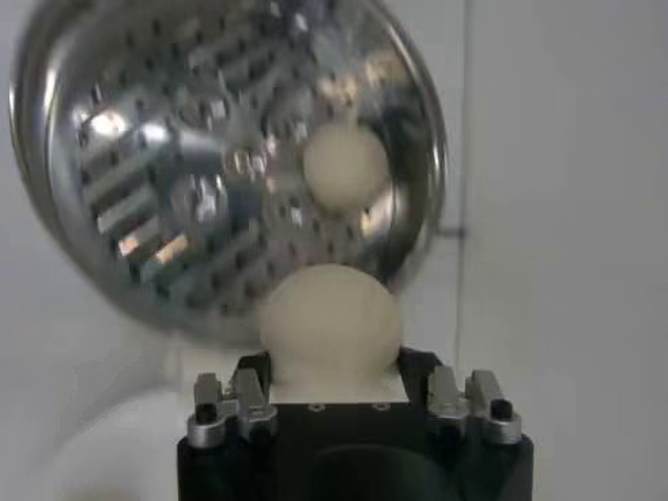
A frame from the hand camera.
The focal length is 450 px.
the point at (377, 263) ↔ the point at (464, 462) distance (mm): 222
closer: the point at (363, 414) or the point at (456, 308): point at (363, 414)
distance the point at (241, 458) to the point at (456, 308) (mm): 486
